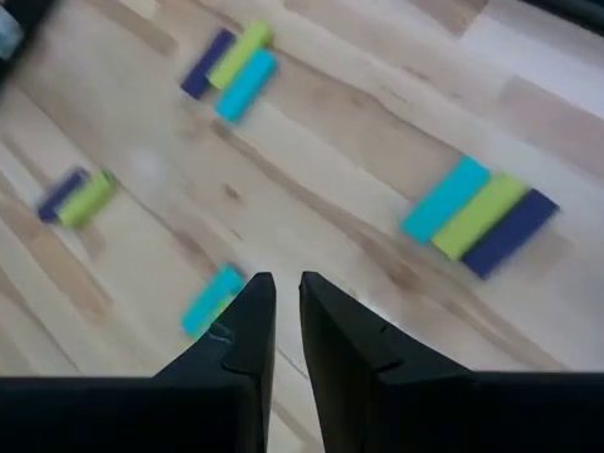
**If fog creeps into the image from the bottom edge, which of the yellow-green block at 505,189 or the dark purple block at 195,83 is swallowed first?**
The yellow-green block.

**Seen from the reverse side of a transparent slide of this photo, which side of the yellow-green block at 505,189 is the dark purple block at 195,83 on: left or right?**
Right.

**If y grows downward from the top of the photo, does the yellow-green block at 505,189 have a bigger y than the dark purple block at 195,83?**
Yes.

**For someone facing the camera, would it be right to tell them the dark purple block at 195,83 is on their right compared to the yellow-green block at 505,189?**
Yes.

